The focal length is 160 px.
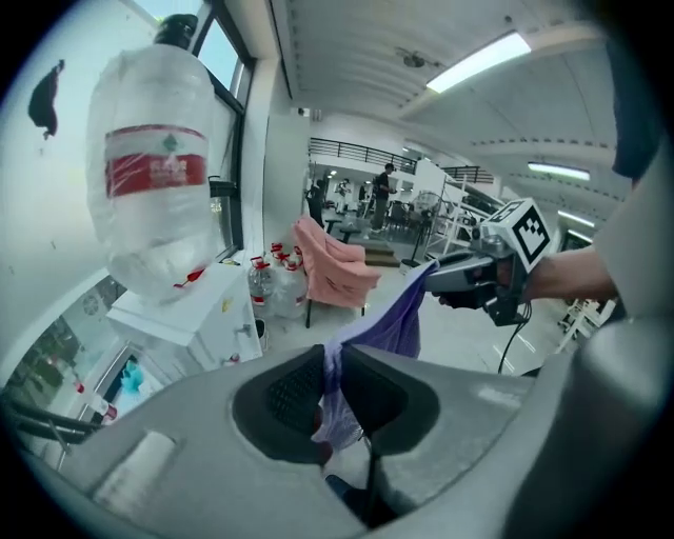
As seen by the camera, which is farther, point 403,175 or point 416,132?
point 403,175

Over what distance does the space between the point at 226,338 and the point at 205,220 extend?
0.276m

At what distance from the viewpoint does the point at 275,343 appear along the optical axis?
3.666 ft

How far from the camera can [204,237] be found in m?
0.292

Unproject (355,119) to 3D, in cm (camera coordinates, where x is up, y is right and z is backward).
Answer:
(485.3, 76.5, -408.5)

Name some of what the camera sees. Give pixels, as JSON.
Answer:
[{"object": "garment", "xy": [392, 322]}]

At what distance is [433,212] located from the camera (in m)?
3.170

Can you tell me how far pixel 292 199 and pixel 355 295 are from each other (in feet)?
3.815

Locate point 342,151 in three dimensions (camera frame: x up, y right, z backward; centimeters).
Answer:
(404.1, 37.0, -482.2)

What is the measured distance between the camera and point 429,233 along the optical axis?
3.460 m

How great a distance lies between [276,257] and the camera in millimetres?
1390

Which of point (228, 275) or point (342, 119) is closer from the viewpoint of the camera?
point (228, 275)

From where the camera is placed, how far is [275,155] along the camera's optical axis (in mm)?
1359

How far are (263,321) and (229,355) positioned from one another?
74.5cm

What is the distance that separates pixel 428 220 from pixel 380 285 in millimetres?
2323

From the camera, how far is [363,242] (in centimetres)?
329.6

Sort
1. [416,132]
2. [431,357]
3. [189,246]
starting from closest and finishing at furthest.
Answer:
[189,246] → [431,357] → [416,132]

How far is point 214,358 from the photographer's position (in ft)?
0.851
